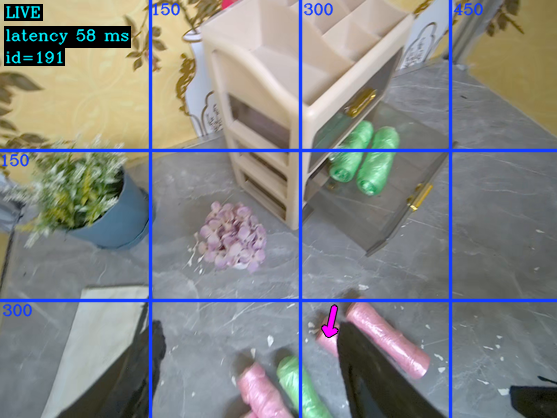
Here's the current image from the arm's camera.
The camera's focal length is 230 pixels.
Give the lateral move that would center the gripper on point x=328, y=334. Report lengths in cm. Right 11.2 centimetres.
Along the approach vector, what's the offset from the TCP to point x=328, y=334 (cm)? Approximately 14.7 centimetres.
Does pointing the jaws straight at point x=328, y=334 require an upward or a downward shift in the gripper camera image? Down.
